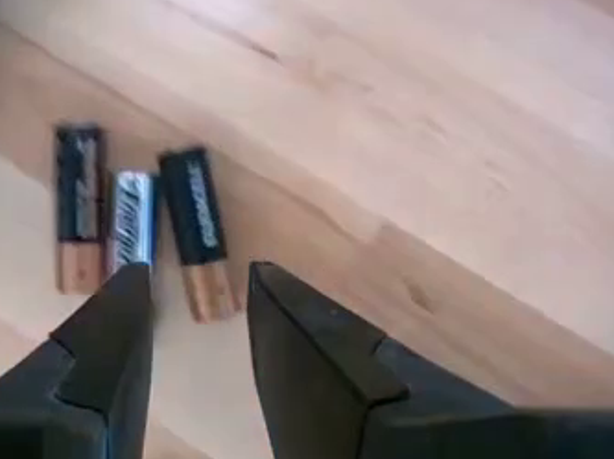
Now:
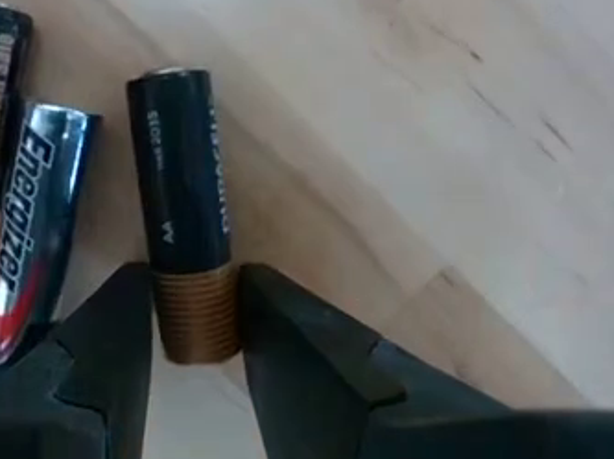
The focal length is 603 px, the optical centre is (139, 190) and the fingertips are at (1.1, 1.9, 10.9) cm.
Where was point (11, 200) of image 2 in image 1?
[119, 231]
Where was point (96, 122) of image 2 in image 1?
[155, 180]
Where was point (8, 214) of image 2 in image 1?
[118, 240]
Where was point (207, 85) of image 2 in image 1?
[203, 151]
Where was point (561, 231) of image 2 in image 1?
[455, 185]
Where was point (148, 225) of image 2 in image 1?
[177, 240]
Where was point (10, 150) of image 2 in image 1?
[109, 203]
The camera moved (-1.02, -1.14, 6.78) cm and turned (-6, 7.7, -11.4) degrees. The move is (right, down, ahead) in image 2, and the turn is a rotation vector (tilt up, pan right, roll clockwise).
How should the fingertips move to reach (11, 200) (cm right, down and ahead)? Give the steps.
Match in image 1: (119, 231)
Lens distortion: small
Without the rotation = (119, 231) rotated by (6, -7.7, 11.4) degrees = (36, 155)
Shift in y = 155 - 200 = -45 px
Pixels from centre = 155 - 190 = -35 px
Depth = (focal length * move down - pixels from centre * move ahead) / shift = (603 * (-1.14) - (-35) * 6.78) / (-45) = (-687.42 - (-237.3)) / (-45) = -450.12 / (-45) = 10.0 cm
Right of the camera = (x - centre x) * depth / focal length = (11 - 139) * 10.0 / 603 = -2.1 cm
Down from the camera = (y - centre y) * depth / focal length = (200 - 190) * 10.0 / 603 = 0.2 cm
Offset = (right, down, depth) - fingertips = (-2.1, 0.2, 10.0) - (1.1, 1.9, 10.9) = (-3.2, -1.7, -0.9) cm
If I closed now, would that point be between the fingertips? no
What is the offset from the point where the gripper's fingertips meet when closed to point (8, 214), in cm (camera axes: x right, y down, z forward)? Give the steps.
Match in image 1: (118, 240)
Lens distortion: small
Without the rotation = (118, 240) rotated by (6, -7.7, 11.4) degrees = (33, 164)
Shift in y = 164 - 214 = -50 px
Pixels from centre = 164 - 190 = -26 px
Depth = (focal length * move down - pixels from centre * move ahead) / shift = (603 * (-1.14) - (-26) * 6.78) / (-50) = (-687.42 - (-176.28)) / (-50) = -511.14 / (-50) = 10.2 cm
Right of the camera = (x - centre x) * depth / focal length = (8 - 139) * 10.2 / 603 = -2.2 cm
Down from the camera = (y - centre y) * depth / focal length = (214 - 190) * 10.2 / 603 = 0.4 cm
Offset = (right, down, depth) - fingertips = (-2.2, 0.4, 10.2) - (1.1, 1.9, 10.9) = (-3.3, -1.5, -0.7) cm
If I closed now, would that point be between the fingertips? maybe
